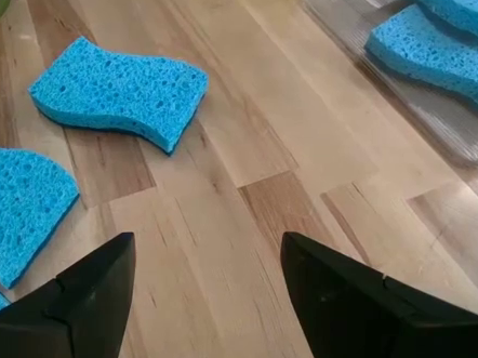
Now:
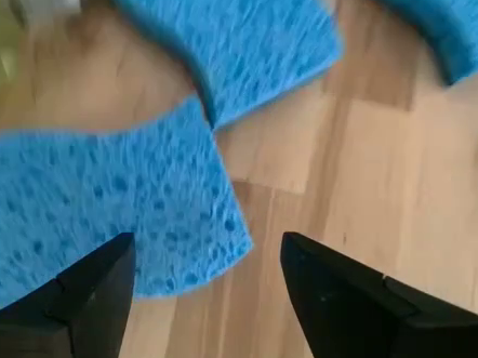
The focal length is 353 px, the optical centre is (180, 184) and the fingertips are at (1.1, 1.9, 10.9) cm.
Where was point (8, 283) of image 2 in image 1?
out of view
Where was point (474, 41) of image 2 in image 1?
[156, 126]
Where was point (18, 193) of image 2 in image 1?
out of view
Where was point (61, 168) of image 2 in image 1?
out of view
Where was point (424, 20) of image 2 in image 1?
[126, 129]
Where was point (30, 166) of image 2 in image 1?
out of view
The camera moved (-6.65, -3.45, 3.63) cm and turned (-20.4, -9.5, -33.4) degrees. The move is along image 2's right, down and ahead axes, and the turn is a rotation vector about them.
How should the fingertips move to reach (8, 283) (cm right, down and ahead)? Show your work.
In image 1: out of view, so can't triangulate
Estimated depth ≈ 11.7 cm
Right of the camera = (x - centre x) * depth / focal length = (8 - 180) * 11.7 / 353 = -5.7 cm
Down from the camera = (y - centre y) * depth / focal length = (283 - 184) * 11.7 / 353 = 3.3 cm
From the fingertips = (right, down, depth) - fingertips = (-5.7, 3.3, 11.7) - (1.1, 1.9, 10.9) = (-6.8, 1.4, 0.8) cm
Is that point where the fingertips would close? no
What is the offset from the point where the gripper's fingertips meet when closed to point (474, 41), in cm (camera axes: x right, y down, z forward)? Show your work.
In image 1: (156, 126)
Lens distortion: small
Corrected for the turn = (156, 126) rotated by (20.4, 9.5, 33.4) degrees = (294, 2)
Shift in x = 294 - 474 = -180 px
Pixels from centre = 294 - 180 = 114 px
Depth = (focal length * move right - pixels from centre * move ahead) / shift = (353 * (-6.65) - 114 * 3.63) / (-180) = (-2347.45 - 413.82) / (-180) = -2761.27 / (-180) = 15.3 cm
Right of the camera ≈ 12.9 cm
Down from the camera ≈ -6.3 cm
From the fingertips = (right, down, depth) - fingertips = (12.9, -6.3, 15.3) - (1.1, 1.9, 10.9) = (11.8, -8.2, 4.4) cm
Is that point where the fingertips would close? no
